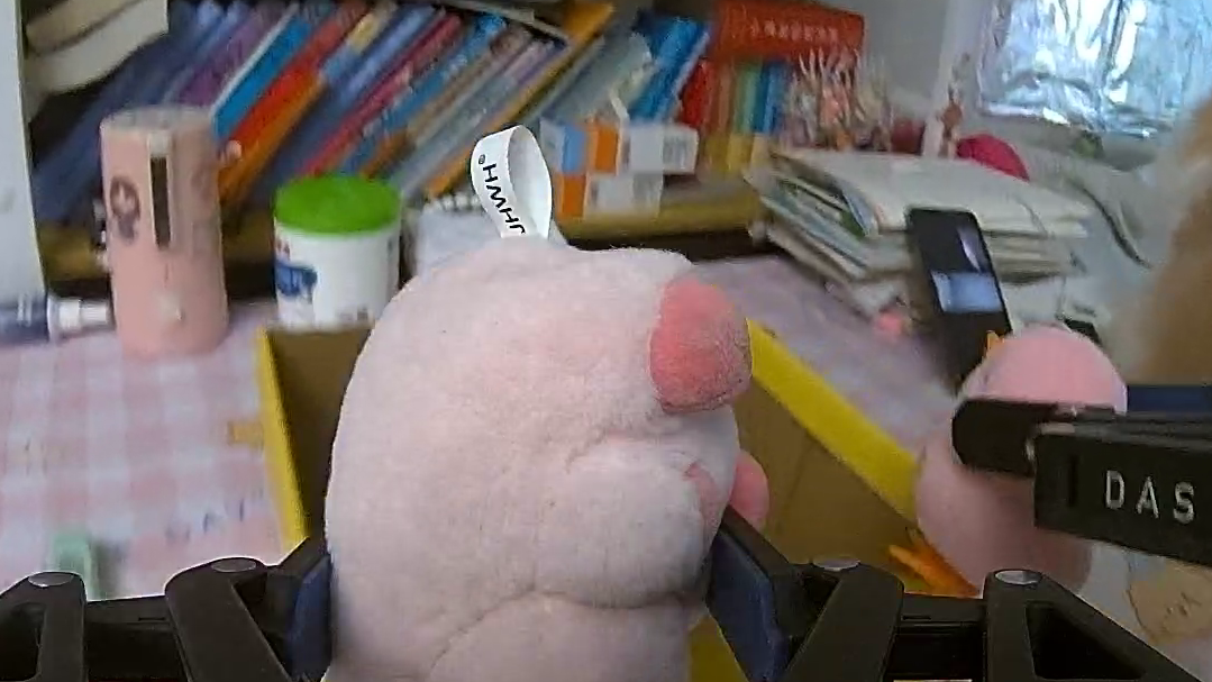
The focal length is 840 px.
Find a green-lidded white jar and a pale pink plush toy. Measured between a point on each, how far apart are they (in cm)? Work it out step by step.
Green-lidded white jar: pixel (336, 256), depth ≈ 56.2 cm
Pale pink plush toy: pixel (538, 447), depth ≈ 11.2 cm
Offset in the image plane ≈ 15.3 cm
Depth offset = 56.2 - 11.2 = 45.0 cm
Distance = √(offset in the image plane² + depth offset²) = √(15.3² + 45.0²) = 47.5 cm
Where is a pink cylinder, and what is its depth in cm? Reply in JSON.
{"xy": [167, 234], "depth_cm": 51.1}
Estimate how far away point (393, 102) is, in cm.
71.4
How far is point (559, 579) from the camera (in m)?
0.111
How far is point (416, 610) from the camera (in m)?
0.113
